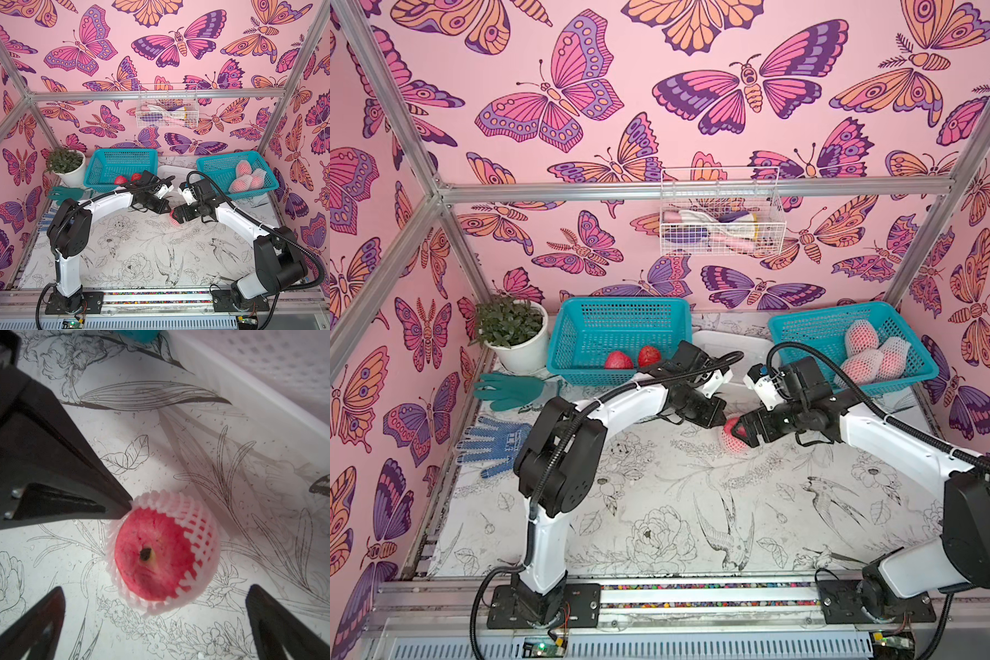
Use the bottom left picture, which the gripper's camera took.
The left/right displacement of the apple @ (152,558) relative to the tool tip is 2 millimeters to the left.
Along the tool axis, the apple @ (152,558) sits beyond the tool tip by 26 millimeters.
